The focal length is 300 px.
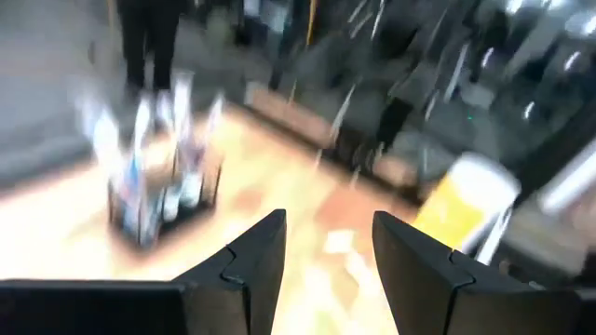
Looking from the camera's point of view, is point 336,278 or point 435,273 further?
point 336,278

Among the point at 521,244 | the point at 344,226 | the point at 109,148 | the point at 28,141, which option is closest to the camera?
the point at 109,148

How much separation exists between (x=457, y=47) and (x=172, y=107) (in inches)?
112.58

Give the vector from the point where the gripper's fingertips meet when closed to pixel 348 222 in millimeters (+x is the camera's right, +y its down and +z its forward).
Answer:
(90, 91, 524)

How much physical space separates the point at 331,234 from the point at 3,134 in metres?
1.98

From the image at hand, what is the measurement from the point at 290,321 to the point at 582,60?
11.693 ft

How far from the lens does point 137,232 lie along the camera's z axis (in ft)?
1.36

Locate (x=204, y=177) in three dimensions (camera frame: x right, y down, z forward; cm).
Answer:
(-16.9, 1.2, 52.8)

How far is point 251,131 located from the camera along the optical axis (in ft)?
2.61

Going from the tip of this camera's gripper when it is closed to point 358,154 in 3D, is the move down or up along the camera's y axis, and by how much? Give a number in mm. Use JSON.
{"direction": "up", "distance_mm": 59}

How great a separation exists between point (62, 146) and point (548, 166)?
212.8cm

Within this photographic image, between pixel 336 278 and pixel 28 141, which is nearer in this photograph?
pixel 336 278

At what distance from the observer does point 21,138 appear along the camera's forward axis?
1.64 m

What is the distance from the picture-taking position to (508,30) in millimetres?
2781

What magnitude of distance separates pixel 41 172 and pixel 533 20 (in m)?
3.61

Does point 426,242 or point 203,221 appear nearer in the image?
point 426,242

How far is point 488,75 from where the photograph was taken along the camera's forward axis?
2982mm

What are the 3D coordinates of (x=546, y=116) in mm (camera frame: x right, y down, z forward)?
(2402, -527, 2921)

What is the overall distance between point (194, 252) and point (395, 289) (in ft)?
1.43

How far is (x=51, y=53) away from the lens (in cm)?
239.4

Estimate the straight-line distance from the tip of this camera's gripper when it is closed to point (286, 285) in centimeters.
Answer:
39.7

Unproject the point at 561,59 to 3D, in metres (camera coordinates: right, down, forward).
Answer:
(2.364, -1.014, 2.712)

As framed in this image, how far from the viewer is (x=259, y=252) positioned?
0.07 m

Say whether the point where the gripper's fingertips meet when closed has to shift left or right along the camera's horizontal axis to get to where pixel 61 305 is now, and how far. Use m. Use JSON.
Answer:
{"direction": "left", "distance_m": 0.039}

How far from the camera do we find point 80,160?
531 mm

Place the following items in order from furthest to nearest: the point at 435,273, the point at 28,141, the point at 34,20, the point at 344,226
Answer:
the point at 34,20 → the point at 28,141 → the point at 344,226 → the point at 435,273

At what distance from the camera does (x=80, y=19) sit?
120.07 inches
